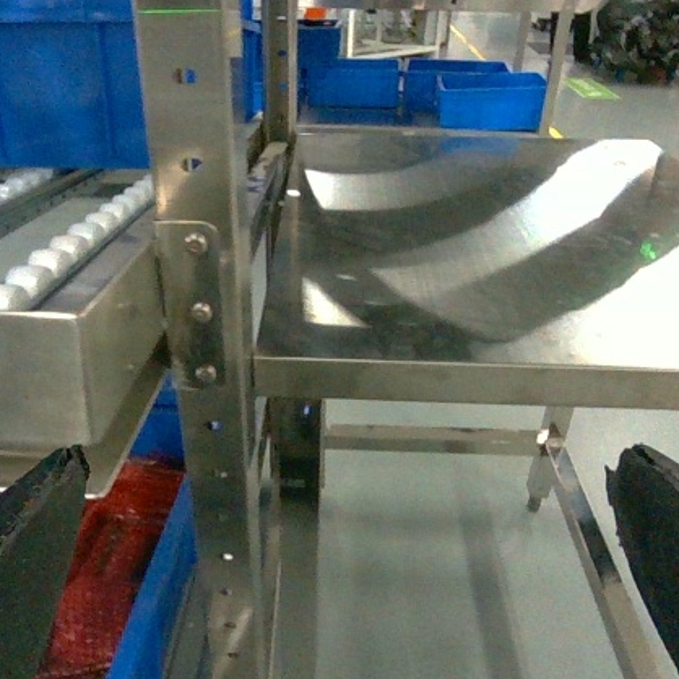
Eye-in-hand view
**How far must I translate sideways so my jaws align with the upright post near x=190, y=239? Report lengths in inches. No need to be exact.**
3 in to the left

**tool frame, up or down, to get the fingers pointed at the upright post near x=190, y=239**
down

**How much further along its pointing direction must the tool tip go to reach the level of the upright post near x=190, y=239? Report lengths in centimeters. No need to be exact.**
30 cm

